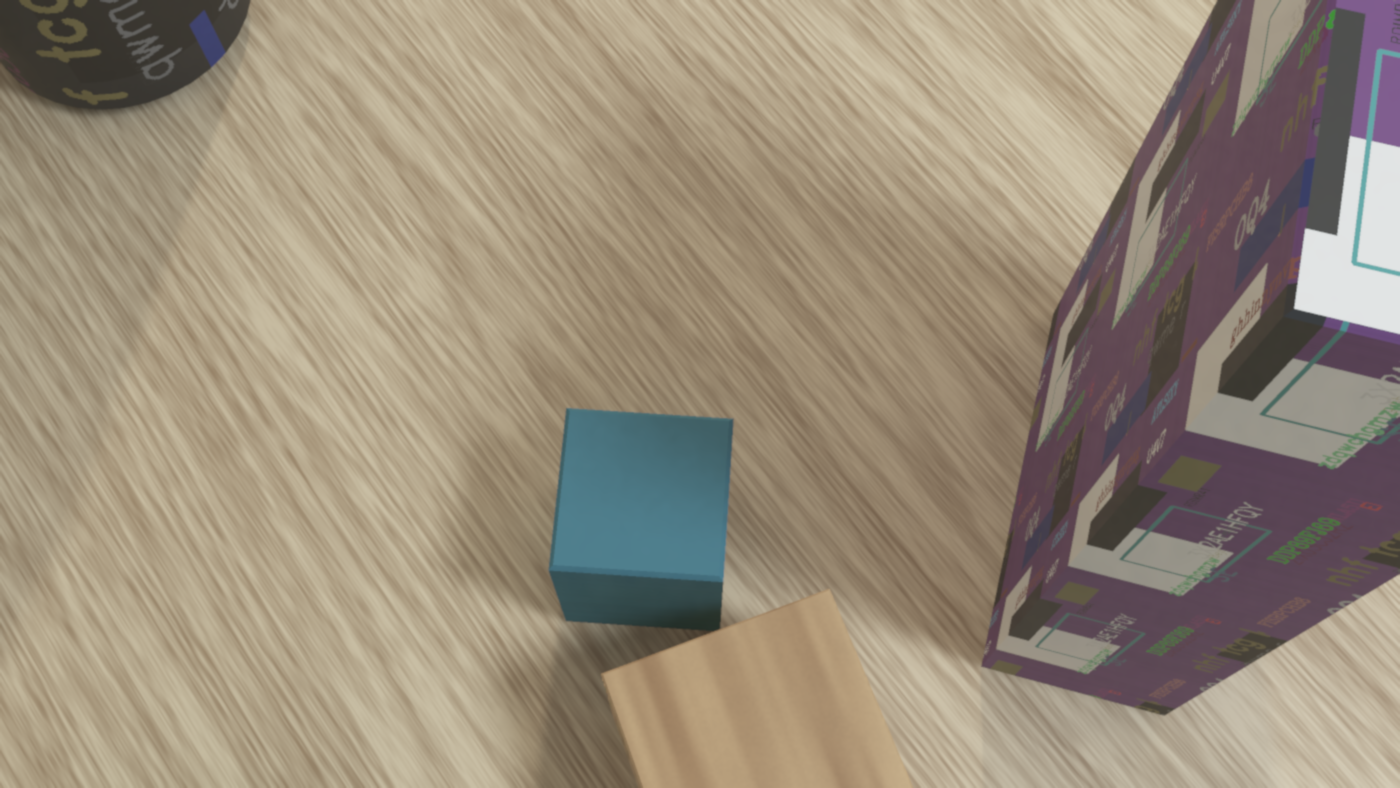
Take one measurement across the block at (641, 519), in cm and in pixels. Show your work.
Physical size ≈ 3.4 cm
Opposite edges: (555, 513), (726, 525)
Size in the image = √((726 − 555)² + (525 − 513)²) = 171 px
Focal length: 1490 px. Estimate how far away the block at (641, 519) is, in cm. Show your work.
Depth = focal length × physical size / size in the image = 1490 × 3.4 / 171 = 29.6 cm
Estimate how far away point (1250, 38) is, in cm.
20.9
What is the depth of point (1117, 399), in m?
0.241
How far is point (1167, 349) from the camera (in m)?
0.212
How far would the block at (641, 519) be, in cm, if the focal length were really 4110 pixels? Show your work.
Depth = focal length × physical size / size in the image = 4110 × 3.4 / 171 = 81.7 cm
